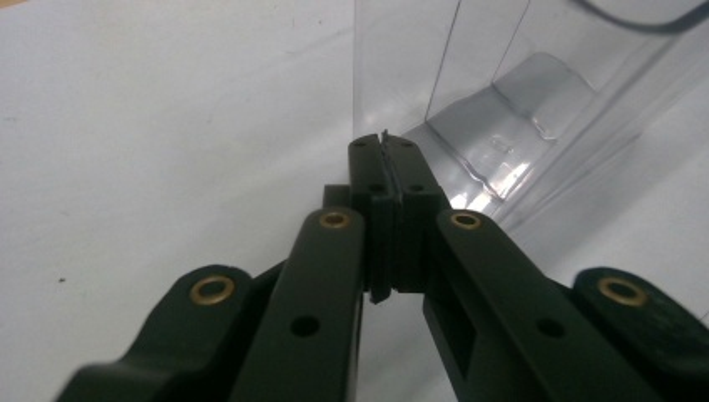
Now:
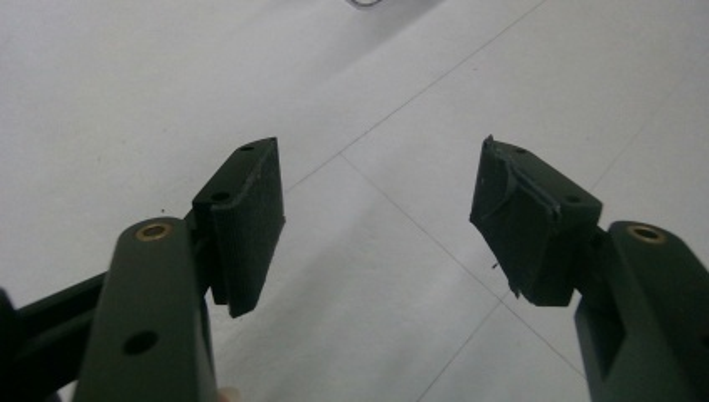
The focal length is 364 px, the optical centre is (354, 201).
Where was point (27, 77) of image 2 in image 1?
[231, 175]
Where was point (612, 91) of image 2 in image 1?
out of view
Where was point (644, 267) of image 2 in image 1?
on the gripper
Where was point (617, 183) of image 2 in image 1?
out of view
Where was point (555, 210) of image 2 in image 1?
on the gripper
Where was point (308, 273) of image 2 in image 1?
out of view
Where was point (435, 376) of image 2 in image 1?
out of view
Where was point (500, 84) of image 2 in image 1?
out of view
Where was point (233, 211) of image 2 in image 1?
on the gripper
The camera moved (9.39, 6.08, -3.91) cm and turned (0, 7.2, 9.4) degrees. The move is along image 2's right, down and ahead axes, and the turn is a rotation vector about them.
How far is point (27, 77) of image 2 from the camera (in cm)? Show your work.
Same point in image 1: (231, 175)
Lens distortion: small
Without the rotation = (231, 175) rotated by (0, -7.2, -9.4) degrees = (175, 199)
Disparity in x = 175 - 27 = 148 px
Pixels from centre = 175 - 354 = -179 px
Depth = (focal length × move right - pixels from centre × move ahead) / disparity = (364 × 9.39 - (-179) × (-3.91)) / 148 = (3417.96 - 699.89) / 148 = 2718.07 / 148 = 18.4 cm
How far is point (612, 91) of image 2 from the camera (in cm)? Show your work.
Same point in image 1: out of view, so can't triangulate
Estimated depth ≈ 19.6 cm
